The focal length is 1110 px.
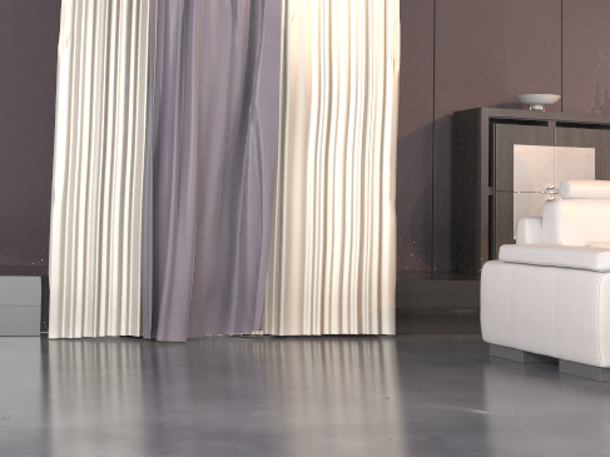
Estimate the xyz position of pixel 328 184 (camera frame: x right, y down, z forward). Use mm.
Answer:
(127, -238, 6037)

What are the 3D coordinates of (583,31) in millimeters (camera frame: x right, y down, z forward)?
(1972, -1402, 7986)

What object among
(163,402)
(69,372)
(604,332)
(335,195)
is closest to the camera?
(163,402)

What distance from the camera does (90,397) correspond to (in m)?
3.82

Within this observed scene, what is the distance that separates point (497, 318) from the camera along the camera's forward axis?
17.6ft

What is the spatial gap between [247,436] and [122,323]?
97.3 inches

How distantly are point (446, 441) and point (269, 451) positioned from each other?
0.56m

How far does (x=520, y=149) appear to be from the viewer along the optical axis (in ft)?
24.0

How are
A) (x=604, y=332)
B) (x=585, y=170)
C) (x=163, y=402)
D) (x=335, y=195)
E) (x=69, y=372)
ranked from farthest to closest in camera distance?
1. (x=585, y=170)
2. (x=335, y=195)
3. (x=604, y=332)
4. (x=69, y=372)
5. (x=163, y=402)

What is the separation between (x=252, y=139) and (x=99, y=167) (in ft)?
2.63

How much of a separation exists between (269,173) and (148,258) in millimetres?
762

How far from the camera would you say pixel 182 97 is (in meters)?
5.57

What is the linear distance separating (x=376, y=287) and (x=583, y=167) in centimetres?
212

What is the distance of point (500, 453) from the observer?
3186 mm

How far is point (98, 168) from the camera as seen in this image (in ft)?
18.2

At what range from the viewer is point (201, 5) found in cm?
556

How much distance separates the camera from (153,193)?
5558 mm

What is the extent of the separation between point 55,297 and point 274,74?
159 centimetres

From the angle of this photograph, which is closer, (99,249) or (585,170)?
(99,249)

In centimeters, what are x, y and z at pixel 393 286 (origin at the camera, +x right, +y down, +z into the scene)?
(48, 31, 617)

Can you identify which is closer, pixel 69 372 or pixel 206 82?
pixel 69 372

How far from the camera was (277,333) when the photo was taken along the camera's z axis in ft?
19.5

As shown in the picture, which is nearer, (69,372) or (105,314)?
(69,372)
